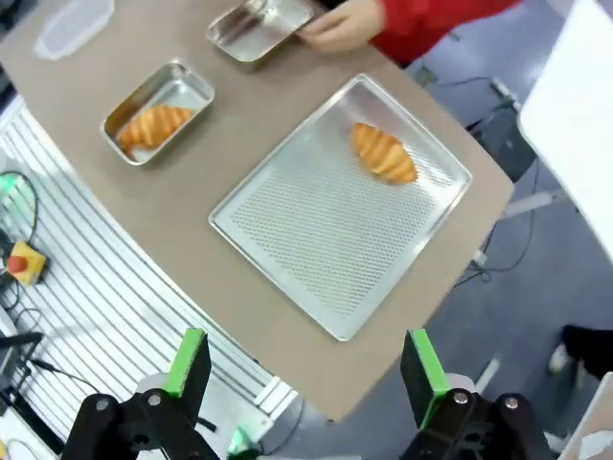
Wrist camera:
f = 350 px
Input: Where along the depth axis is the shiny steel tray located at (332, 234), counting from the camera?
Output: 58.5 centimetres from the camera.
Input: How long is the golden croissant located at (379, 150) in actual size?
Output: Best guess, 13.9 centimetres.
Input: How long would a straight line from the golden croissant located at (379, 150) to the shiny steel tray located at (332, 234) be?
Output: Straight line: 16.3 centimetres.
